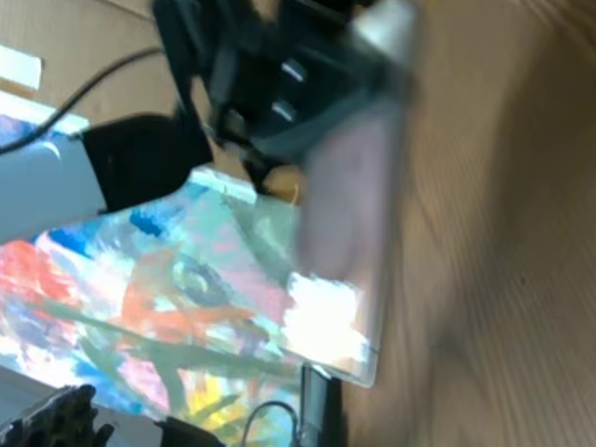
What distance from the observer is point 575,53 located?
1.118 ft

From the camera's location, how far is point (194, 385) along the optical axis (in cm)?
128.1

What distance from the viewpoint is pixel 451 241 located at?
427mm

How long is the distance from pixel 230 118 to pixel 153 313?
0.940 meters

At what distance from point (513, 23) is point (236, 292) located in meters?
0.784

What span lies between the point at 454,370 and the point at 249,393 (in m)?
0.998

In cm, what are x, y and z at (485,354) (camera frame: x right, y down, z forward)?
(12.0, 8.4, 33.2)

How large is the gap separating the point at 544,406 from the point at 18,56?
852 millimetres

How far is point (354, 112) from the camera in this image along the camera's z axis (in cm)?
23.7

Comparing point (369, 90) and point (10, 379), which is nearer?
point (369, 90)

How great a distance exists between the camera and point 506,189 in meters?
0.370

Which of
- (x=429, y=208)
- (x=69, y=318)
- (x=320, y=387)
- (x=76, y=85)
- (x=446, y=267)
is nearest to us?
(x=446, y=267)

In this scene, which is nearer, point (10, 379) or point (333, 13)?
point (333, 13)

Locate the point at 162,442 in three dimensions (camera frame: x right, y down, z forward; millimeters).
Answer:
(-101, 166, 412)

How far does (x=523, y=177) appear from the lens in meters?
0.354

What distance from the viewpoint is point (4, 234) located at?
0.337 meters

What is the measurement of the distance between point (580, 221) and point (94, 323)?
1.090 m

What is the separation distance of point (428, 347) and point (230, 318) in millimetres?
779

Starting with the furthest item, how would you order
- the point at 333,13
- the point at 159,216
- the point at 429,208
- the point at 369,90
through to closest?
the point at 159,216 > the point at 429,208 > the point at 333,13 > the point at 369,90

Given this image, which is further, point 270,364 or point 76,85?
point 270,364

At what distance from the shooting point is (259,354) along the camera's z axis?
1.201 meters

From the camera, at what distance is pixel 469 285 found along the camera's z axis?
37.8cm

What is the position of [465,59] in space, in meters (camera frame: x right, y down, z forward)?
(0.170, -0.165, 0.522)
